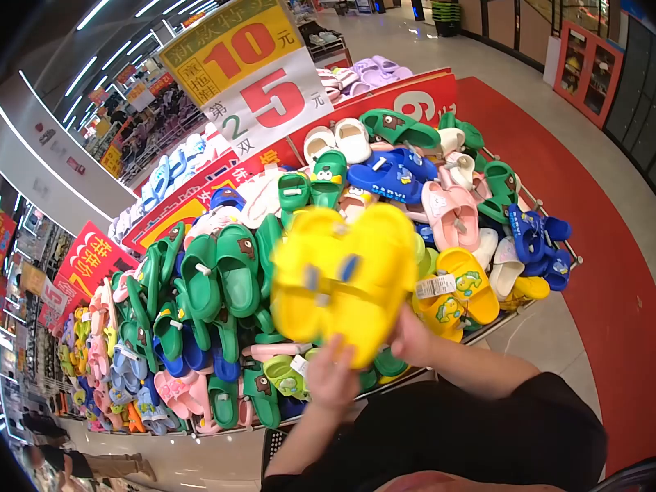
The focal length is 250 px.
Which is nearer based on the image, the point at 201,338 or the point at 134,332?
the point at 201,338

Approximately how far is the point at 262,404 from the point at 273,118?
2.588ft

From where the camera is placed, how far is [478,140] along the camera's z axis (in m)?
0.759

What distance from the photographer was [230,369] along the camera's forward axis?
605 mm

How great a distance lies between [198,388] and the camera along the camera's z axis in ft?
1.923

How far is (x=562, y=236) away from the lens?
0.522 metres

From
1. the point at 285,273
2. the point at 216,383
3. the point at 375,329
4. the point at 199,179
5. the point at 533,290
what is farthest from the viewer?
the point at 199,179

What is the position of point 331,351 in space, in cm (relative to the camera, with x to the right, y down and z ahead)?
(0.4, 14.3, 32.0)

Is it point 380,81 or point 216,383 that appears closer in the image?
point 216,383

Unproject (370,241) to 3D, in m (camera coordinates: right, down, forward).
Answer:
(0.052, -0.006, 0.309)

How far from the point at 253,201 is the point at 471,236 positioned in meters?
0.613

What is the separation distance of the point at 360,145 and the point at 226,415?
0.882 meters

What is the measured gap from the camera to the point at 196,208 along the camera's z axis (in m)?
0.817

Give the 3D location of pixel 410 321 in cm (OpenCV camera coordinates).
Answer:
(11.0, 10.1, 31.1)

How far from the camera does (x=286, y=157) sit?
829 millimetres

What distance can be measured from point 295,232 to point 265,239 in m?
0.209

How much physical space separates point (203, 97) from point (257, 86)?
14.1cm

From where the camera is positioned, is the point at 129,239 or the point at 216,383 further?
the point at 129,239

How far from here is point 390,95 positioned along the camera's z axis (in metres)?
0.740

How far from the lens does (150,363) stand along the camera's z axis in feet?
1.962

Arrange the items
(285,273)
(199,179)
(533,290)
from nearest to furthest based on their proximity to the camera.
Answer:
(285,273), (533,290), (199,179)

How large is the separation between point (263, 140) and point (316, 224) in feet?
1.270

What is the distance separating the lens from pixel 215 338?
61.2cm
